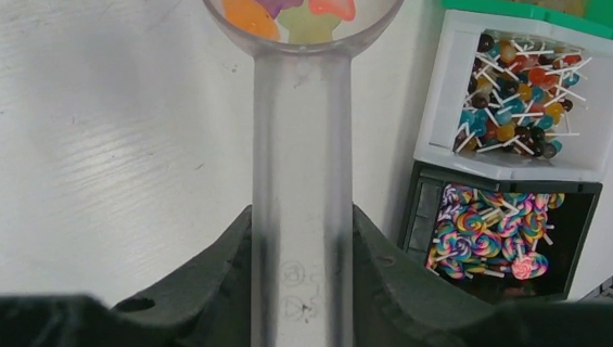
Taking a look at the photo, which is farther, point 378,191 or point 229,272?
point 378,191

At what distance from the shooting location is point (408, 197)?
1.276 feet

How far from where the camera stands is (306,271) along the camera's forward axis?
11.5 cm

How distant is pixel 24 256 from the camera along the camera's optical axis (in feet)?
0.97

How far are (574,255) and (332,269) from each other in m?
0.40

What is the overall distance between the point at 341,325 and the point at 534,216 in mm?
380

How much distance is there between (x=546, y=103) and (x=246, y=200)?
0.913ft

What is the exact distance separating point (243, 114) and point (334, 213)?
0.23 metres

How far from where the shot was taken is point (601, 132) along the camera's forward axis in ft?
1.35

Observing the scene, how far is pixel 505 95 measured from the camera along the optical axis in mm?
405

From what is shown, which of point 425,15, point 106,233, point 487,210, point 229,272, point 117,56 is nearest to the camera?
point 229,272

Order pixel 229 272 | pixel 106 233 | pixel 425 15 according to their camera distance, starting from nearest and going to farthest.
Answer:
pixel 229 272, pixel 106 233, pixel 425 15

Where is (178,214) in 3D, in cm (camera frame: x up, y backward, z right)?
(-2.9, -33.5, -9.1)

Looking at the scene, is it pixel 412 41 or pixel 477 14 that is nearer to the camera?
pixel 477 14

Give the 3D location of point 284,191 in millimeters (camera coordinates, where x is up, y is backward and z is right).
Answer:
(-4, -115, -5)

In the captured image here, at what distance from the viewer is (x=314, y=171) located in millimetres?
115

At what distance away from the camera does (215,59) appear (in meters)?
0.32

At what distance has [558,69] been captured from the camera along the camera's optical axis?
41.1 cm

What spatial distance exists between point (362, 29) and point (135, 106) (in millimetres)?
227

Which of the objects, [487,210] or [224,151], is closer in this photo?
[224,151]

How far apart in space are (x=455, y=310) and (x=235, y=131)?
283 mm

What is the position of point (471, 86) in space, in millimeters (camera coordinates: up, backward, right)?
(74, -394, 140)

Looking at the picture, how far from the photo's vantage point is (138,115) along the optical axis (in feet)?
1.00
